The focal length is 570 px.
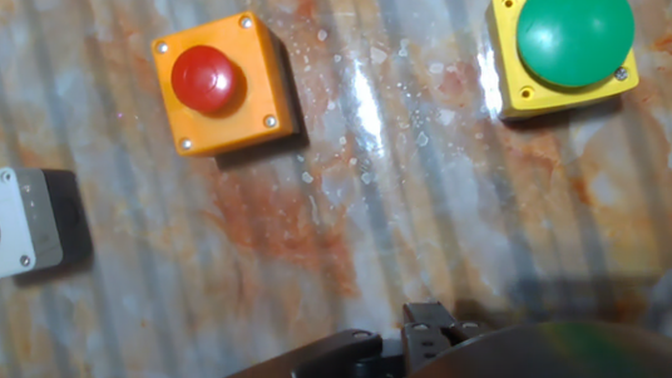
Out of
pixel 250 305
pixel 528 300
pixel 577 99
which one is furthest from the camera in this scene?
pixel 250 305

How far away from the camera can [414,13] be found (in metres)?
0.405

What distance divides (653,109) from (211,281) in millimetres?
335

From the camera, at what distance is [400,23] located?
1.333ft

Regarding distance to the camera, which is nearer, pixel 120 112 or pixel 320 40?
pixel 320 40

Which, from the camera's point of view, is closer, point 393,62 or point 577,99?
point 577,99

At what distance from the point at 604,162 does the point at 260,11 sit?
10.51 inches

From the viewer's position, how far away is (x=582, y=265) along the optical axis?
390mm

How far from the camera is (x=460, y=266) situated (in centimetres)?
40.2

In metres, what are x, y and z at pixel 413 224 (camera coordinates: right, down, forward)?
(0.055, 0.025, 0.407)

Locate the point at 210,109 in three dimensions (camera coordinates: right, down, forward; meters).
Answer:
(-0.076, -0.048, 0.342)

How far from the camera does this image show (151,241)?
440 millimetres

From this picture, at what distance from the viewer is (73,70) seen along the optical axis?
1.471 feet

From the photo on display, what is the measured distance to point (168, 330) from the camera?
0.439 metres

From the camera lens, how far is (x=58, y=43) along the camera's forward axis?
45.0 centimetres

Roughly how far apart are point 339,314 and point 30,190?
0.234 meters

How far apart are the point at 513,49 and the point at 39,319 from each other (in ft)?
1.340

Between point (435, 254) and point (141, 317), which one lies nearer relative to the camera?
point (435, 254)

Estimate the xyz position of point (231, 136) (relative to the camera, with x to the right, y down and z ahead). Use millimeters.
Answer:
(-67, -34, 361)

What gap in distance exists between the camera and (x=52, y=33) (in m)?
0.451

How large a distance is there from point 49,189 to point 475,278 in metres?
0.314

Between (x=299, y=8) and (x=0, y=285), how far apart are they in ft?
1.075

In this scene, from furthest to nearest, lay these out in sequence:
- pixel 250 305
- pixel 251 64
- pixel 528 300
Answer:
pixel 250 305 > pixel 528 300 > pixel 251 64
